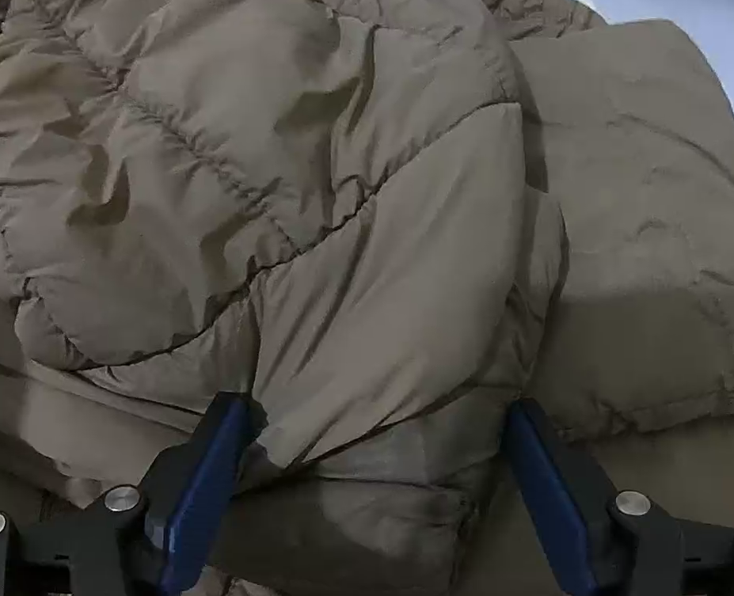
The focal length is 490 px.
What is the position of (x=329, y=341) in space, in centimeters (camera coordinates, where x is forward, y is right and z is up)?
(10.5, -0.8, -0.9)

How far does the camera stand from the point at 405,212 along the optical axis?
10.8 cm

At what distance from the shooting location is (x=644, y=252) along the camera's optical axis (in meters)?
0.13

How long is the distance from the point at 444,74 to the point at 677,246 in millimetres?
88

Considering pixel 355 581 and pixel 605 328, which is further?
pixel 605 328

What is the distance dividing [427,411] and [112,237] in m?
0.08

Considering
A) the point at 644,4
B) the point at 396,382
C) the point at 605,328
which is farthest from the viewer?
the point at 644,4

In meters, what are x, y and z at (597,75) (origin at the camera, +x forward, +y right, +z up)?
(0.169, 0.095, 0.091)

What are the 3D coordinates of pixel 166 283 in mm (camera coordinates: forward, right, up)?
(102, -45, 3)

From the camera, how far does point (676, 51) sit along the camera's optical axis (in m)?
0.17

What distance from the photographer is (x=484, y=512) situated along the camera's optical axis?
0.375 ft

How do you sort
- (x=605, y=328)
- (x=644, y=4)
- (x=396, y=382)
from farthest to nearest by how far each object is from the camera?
(x=644, y=4) → (x=605, y=328) → (x=396, y=382)

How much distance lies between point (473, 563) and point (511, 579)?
0.01 meters

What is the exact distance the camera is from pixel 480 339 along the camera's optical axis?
100 mm

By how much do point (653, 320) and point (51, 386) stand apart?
16.6 centimetres

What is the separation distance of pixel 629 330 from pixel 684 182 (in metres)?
0.06

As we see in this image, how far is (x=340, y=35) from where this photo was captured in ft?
0.40

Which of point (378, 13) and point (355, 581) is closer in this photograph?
point (355, 581)

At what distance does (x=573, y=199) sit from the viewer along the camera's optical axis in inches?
5.67

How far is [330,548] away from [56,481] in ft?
0.28

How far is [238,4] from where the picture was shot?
4.49 inches

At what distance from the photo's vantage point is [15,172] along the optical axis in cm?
9.4

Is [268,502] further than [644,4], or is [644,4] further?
[644,4]
